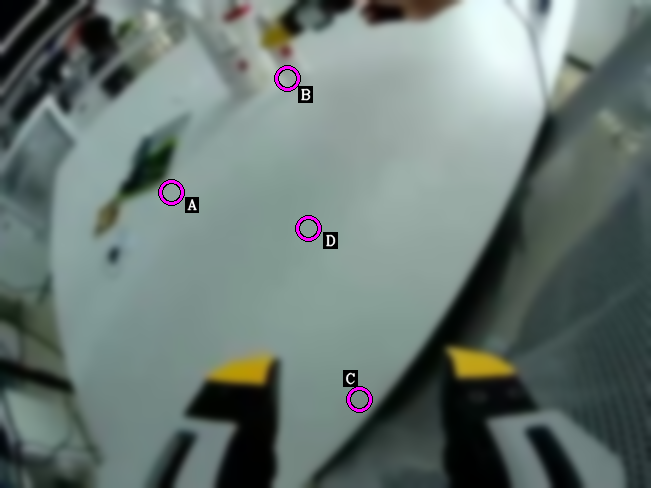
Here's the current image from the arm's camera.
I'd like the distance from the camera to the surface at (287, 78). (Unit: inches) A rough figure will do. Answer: 15
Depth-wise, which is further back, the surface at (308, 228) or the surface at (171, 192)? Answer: surface at (171, 192)
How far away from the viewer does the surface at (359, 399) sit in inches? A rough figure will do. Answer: 7
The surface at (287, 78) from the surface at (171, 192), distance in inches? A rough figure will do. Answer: 9
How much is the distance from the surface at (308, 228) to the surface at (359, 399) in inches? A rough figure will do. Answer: 6
